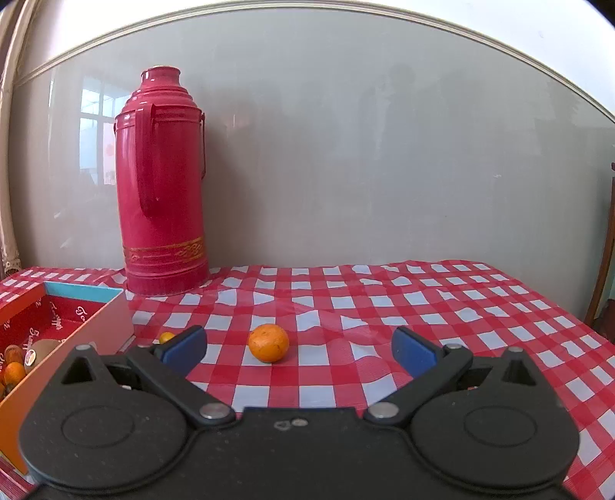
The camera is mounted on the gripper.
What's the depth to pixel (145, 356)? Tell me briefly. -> From where the picture was taken, pixel (145, 356) is about 0.078 m away.
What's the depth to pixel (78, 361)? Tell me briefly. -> From where the picture was taken, pixel (78, 361) is about 0.067 m away.
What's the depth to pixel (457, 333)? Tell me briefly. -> From where the picture was taken, pixel (457, 333) is about 0.305 m away.
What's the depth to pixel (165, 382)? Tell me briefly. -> From where the picture was taken, pixel (165, 382) is about 0.065 m away.
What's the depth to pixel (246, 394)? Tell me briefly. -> From where the picture was taken, pixel (246, 394) is about 0.226 m away.
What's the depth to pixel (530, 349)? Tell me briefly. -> From where the picture was taken, pixel (530, 349) is about 0.247 m away.
